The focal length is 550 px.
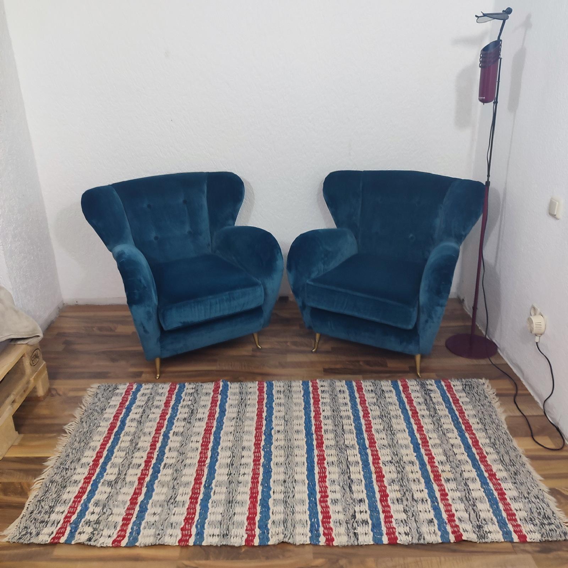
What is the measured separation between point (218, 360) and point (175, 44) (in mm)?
1722

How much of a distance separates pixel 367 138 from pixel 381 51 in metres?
0.47

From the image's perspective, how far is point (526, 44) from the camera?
8.31 ft

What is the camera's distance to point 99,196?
111 inches

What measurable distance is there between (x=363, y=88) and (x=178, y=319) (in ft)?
5.44

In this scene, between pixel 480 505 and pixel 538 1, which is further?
pixel 538 1

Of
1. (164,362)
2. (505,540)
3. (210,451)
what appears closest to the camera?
(505,540)

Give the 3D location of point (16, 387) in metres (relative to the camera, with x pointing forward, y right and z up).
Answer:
(2.32, -1.12, -0.43)

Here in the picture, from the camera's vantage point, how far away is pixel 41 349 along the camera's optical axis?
2959 millimetres

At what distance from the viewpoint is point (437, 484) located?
6.55 ft

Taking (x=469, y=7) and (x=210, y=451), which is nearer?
(x=210, y=451)

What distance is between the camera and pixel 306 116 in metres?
3.16

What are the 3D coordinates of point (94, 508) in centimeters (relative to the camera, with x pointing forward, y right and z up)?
(194, -66, -78)

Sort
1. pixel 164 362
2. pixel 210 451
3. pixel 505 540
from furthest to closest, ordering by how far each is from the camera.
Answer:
1. pixel 164 362
2. pixel 210 451
3. pixel 505 540

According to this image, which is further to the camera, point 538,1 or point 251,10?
point 251,10

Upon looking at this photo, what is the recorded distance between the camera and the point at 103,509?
1928 mm

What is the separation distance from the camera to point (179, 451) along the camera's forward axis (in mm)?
2193

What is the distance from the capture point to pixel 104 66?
3.05 metres

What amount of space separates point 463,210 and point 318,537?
5.50 feet

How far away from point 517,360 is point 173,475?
168 centimetres

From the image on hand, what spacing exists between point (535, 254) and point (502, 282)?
39 centimetres

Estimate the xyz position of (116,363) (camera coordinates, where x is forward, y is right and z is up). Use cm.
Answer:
(285, -86, -41)

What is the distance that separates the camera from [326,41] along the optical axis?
3.02m
